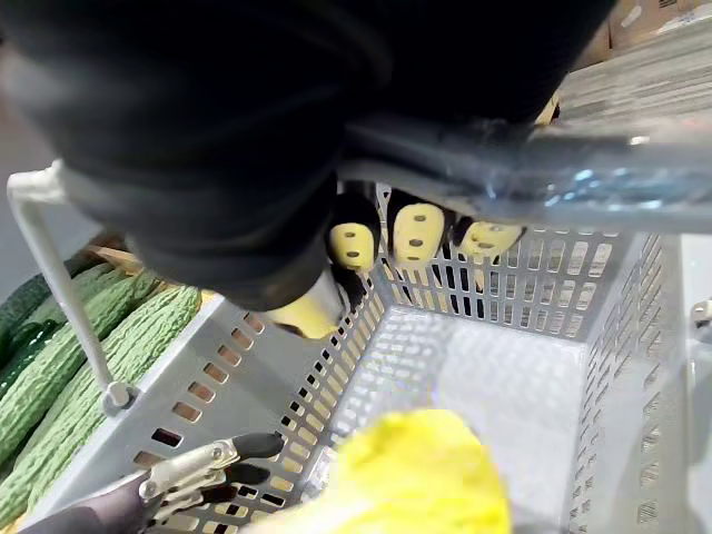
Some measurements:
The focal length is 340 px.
Question: Which is nearer to us in this shot, the spot at pixel <348, 32> or the spot at pixel <454, 374>?
Answer: The nearer one is the spot at pixel <348, 32>.

Question: Now find how far the spot at pixel <32, 423> is from the spot at pixel <454, 374>.
Answer: approx 51.5 cm

Question: From the camera's point of view, is the metal handle @ <577, 185> more than 13 cm away? Reply YES or NO.
Answer: NO

